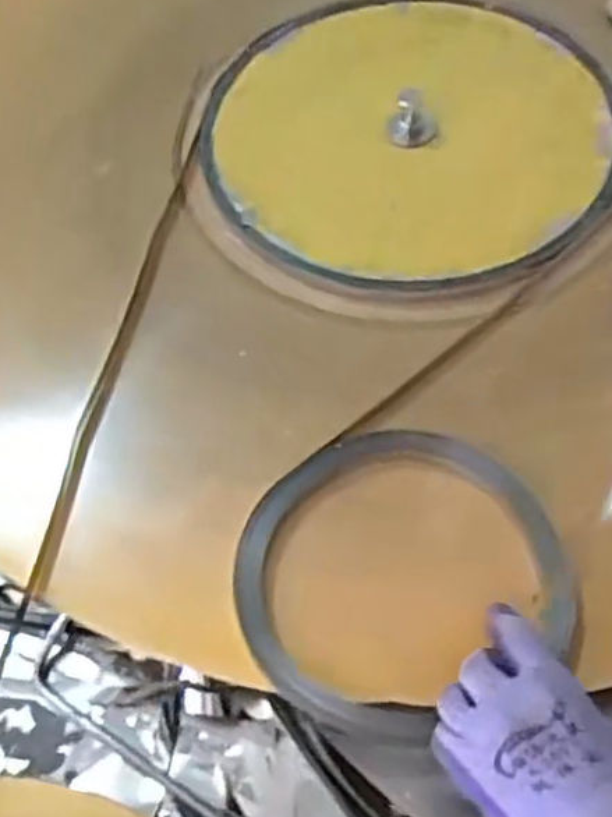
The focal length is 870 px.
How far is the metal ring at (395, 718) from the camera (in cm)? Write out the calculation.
Opposite edges: (232, 588), (581, 588)
Real size: about 19.7 cm
Size in the image = 581 - 232 = 349 px
Distance = focal length * real size / size in the image = 870 * 19.7 / 349 = 49.1 cm
